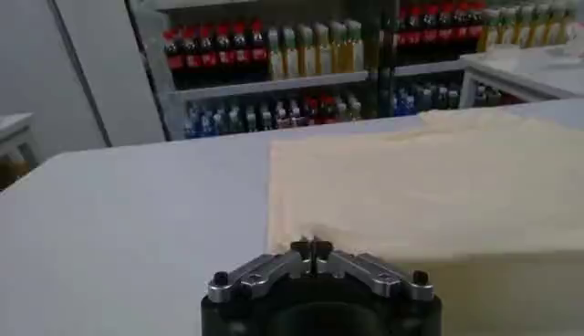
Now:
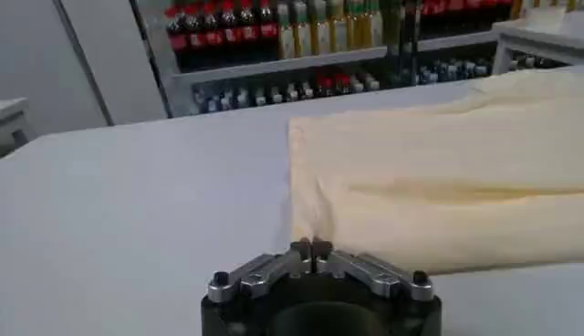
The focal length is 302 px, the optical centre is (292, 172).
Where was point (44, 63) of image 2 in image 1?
[41, 74]
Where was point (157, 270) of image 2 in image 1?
[168, 268]
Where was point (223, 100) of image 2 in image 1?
[215, 116]
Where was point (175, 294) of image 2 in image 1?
[183, 285]
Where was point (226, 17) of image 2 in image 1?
[220, 41]
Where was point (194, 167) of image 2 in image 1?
[193, 186]
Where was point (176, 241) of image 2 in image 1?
[181, 246]
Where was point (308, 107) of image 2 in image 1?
[290, 134]
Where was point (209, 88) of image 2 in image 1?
[203, 103]
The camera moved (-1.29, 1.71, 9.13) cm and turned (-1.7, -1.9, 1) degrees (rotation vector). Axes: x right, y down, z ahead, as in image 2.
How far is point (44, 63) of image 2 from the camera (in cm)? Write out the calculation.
In image 1: (41, 74)
Lens distortion: small
With the camera's turn undone = (41, 74) rotated by (1.7, 1.9, -1) degrees = (53, 71)
Shift in x = 53 − 44 = 9 px, too small to triangulate
Estimated depth ≈ 173.2 cm
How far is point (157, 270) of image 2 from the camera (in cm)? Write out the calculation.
In image 1: (168, 268)
Lens distortion: small
With the camera's turn undone = (168, 268) rotated by (1.7, 1.9, -1) degrees = (182, 259)
Shift in x = 182 − 157 = 25 px
Pixels from centre = 182 − 292 = -110 px
Depth = (focal length × move right − pixels from centre × move ahead) ÷ shift = (302 × (-1.29) − (-110) × 9.13) ÷ 25 = (-389.58 − (-1004.3)) ÷ 25 = 614.72 ÷ 25 = 24.6 cm
